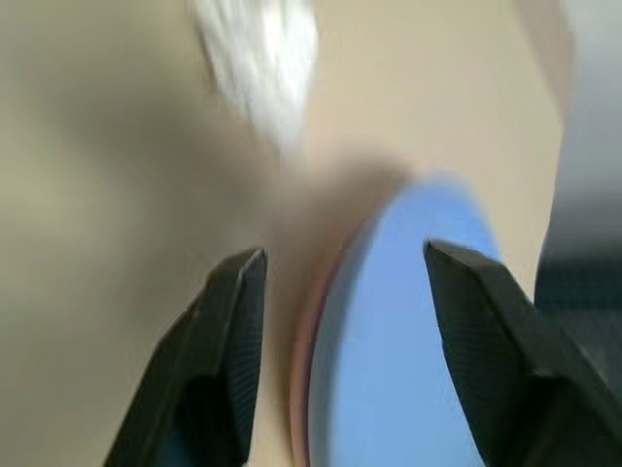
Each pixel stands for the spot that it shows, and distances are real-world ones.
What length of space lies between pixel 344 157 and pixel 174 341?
6.36 inches

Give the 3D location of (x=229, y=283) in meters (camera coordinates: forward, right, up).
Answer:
(0.074, -0.015, -0.010)

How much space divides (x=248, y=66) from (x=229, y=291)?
4.56 inches

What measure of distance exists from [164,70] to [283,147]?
2.34 inches

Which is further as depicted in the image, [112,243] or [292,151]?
[292,151]

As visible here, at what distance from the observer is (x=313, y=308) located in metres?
0.151

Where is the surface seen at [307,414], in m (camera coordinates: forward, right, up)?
(0.141, 0.000, -0.067)

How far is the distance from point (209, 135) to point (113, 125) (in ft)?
0.123

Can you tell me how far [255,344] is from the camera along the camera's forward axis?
8.3cm

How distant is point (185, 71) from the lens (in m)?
0.159

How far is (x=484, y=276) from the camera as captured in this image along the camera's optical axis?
0.072m

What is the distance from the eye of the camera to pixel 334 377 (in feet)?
0.465

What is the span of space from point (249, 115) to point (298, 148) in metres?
0.037

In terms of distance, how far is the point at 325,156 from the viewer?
199 mm

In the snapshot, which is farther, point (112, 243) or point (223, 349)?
point (112, 243)

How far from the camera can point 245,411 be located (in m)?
0.071

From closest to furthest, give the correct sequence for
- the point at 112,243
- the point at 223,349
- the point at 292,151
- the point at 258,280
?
the point at 223,349
the point at 258,280
the point at 112,243
the point at 292,151

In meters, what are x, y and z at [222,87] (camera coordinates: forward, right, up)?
(0.155, -0.034, 0.059)

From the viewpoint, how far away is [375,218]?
0.586 feet

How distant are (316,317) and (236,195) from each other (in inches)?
2.40

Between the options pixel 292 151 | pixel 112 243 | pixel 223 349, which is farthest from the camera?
pixel 292 151

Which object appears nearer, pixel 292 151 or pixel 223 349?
pixel 223 349

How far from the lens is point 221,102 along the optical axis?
0.167 m
